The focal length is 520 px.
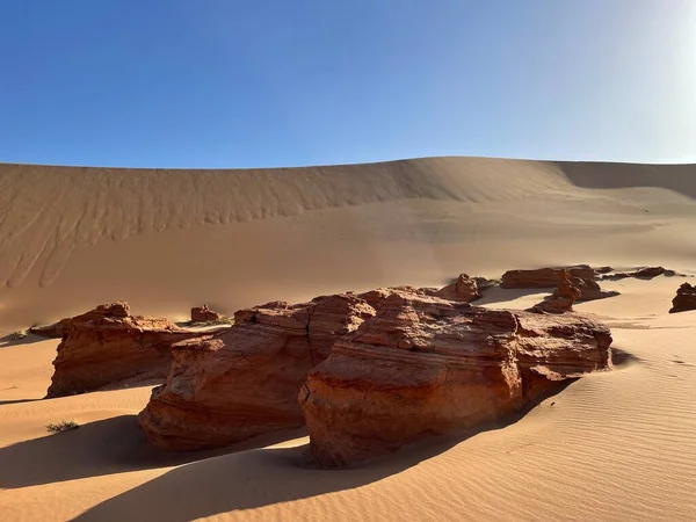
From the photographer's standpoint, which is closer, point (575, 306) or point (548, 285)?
point (575, 306)

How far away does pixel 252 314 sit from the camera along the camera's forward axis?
8.48 metres

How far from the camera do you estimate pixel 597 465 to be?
14.1 feet

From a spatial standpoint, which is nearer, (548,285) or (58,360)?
(58,360)

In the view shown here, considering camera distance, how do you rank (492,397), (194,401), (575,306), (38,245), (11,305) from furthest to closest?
(38,245) → (11,305) → (575,306) → (194,401) → (492,397)

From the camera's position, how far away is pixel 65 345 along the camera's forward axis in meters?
12.3

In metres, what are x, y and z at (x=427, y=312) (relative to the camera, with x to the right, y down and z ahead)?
(0.97, 0.63, 6.37)

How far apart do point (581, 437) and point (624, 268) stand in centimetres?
2913

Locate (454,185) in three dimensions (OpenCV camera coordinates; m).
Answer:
(11.98, -8.57, 58.78)

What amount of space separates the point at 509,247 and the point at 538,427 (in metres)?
34.9

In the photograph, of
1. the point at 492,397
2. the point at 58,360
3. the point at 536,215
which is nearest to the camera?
the point at 492,397

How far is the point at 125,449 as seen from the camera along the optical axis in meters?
7.84

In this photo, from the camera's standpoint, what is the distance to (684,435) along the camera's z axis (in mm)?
4652

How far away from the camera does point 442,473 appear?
15.0 ft

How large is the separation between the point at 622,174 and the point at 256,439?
236 ft

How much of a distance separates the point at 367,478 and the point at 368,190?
5105 centimetres

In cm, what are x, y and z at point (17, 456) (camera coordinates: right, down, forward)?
(-459, 272, 725)

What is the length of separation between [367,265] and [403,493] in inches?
1243

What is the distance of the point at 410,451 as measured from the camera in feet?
17.4

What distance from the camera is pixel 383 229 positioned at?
44.0m

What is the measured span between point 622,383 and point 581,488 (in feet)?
9.14

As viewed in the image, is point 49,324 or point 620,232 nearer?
point 49,324

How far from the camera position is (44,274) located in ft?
108
